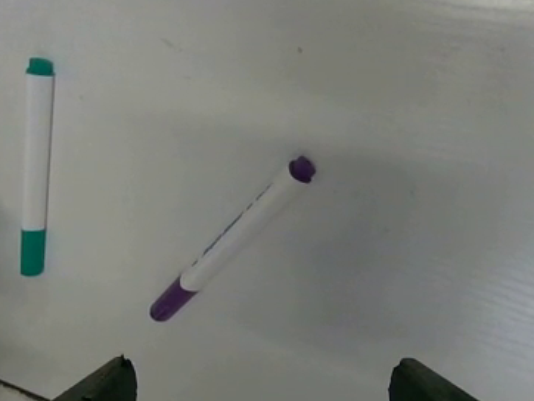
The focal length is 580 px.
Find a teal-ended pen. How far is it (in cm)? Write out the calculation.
Pixel: (37, 146)
Edges: (33, 275), (41, 58)
Size in pixels = √((41 − 33)² + (275 − 58)²) = 217 px
Real size ≈ 12.2 cm
Depth = focal length × real size / size in pixels = 580 × 12.2 / 217 = 32.6 cm
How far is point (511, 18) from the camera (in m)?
0.213
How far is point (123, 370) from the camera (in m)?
0.136
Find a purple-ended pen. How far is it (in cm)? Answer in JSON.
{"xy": [297, 174], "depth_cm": 26.1}
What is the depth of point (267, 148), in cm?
26.5
